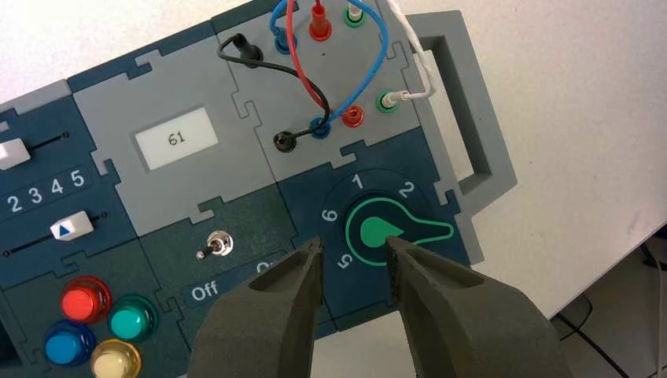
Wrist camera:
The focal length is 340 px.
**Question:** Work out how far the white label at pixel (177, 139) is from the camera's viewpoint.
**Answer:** 21.7 cm

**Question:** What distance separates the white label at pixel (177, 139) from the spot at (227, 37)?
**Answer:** 7.2 cm

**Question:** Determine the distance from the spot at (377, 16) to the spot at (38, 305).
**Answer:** 28.0 cm

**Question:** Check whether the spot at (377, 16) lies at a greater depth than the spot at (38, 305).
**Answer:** No

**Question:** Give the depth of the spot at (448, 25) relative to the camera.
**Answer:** 20.9 cm

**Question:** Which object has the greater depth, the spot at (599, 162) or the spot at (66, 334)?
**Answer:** The spot at (599, 162)

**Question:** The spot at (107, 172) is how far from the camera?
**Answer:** 21.8 cm

